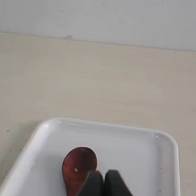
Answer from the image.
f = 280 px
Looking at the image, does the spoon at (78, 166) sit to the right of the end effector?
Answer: No
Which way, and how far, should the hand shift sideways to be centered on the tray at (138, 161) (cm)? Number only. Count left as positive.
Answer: -4.3
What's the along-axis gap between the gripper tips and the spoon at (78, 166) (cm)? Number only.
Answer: 19.7
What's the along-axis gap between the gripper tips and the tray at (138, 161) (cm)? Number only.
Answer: 22.9
